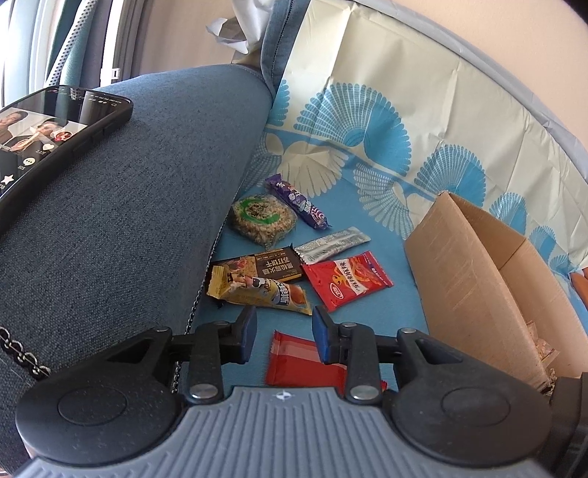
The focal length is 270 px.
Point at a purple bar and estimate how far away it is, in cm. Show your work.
Pixel: (298, 200)
Edge pixels: (268, 177), (326, 229)
Apparent span = sqrt((326 - 268)^2 + (229 - 177)^2) = 78 px
True span ≈ 12.1 cm
Distance from the camera = focal length * true span / apparent span = 270 * 12.1 / 78 = 41.9 cm
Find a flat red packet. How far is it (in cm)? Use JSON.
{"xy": [298, 362], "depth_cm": 23.2}
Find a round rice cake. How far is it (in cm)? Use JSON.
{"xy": [263, 219], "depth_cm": 35.4}
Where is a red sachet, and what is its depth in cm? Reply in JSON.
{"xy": [347, 281], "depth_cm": 33.0}
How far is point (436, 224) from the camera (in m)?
0.379
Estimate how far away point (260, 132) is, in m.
0.418
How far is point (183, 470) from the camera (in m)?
0.035
